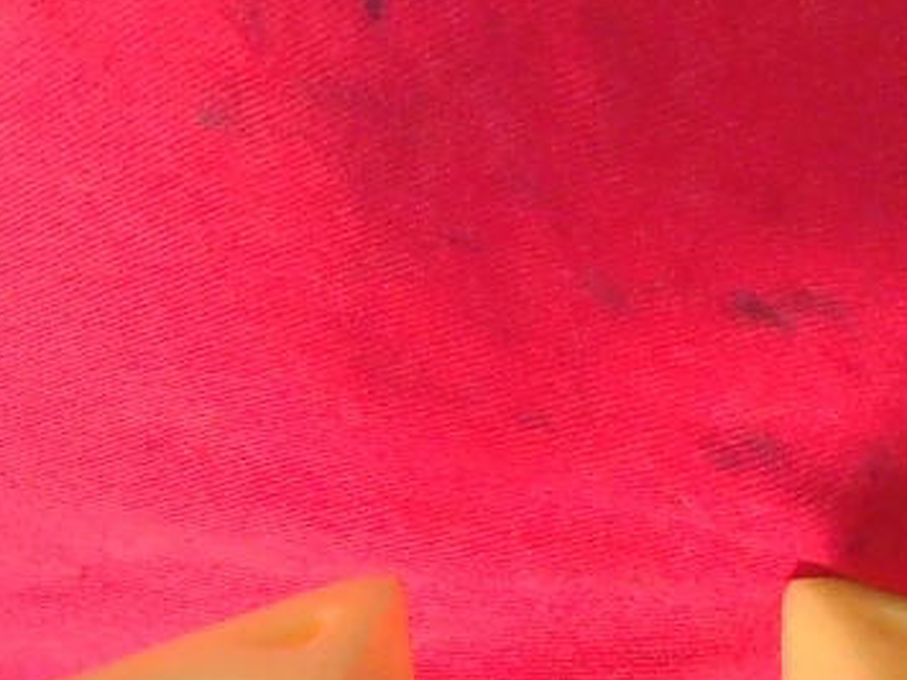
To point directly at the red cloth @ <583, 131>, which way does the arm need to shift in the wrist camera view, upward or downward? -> up
